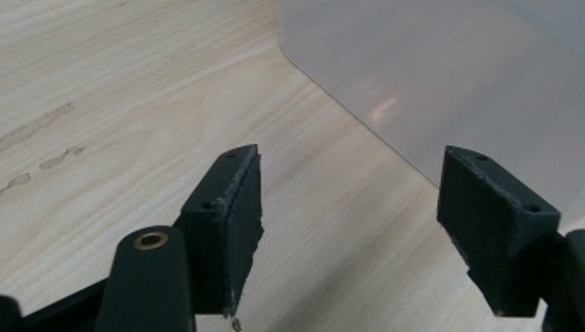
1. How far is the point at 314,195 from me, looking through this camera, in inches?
6 inches
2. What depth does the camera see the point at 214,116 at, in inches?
7 inches
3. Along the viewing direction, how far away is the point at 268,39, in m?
0.21 metres
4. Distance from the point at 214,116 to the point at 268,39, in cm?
6 centimetres
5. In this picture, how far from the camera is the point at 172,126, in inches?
7 inches
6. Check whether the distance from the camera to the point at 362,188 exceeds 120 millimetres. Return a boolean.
true
